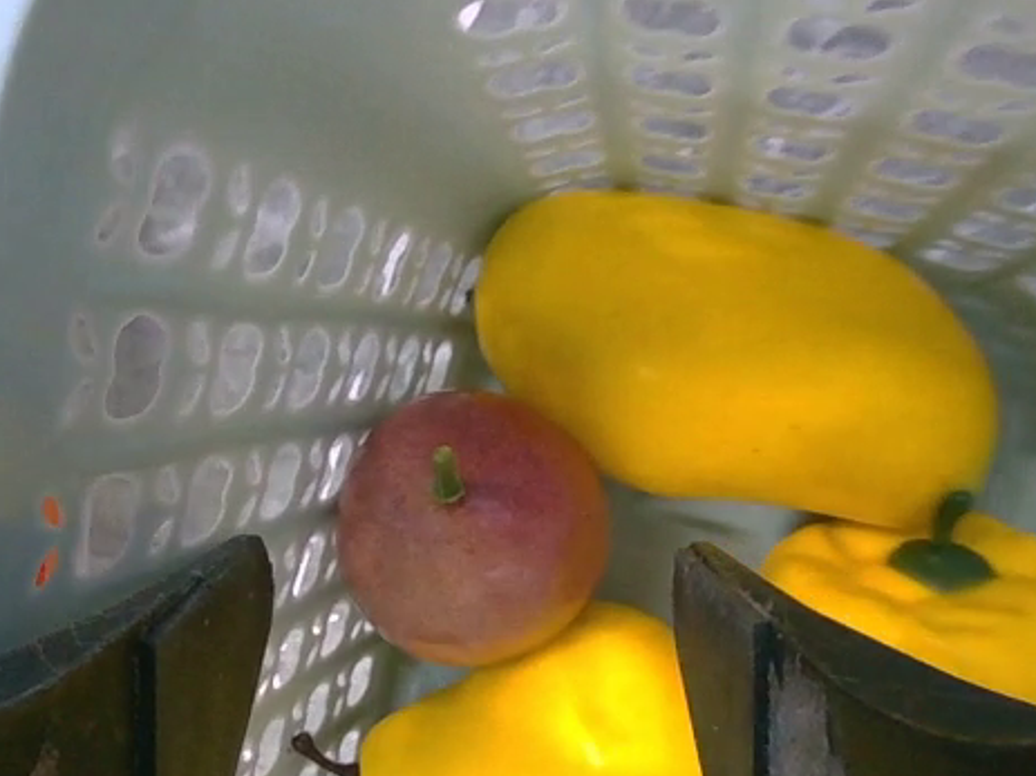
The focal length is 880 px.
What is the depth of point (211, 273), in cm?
12.7
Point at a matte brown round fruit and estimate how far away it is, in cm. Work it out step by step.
Position in the image: (471, 506)
Edges: (473, 394), (473, 665)
Span in pixels = 665 - 394 = 271 px
True span ≈ 5.7 cm
Distance = focal length * true span / span in pixels = 880 * 5.7 / 271 = 18.5 cm
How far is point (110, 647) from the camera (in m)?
0.094
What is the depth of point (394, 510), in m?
0.175
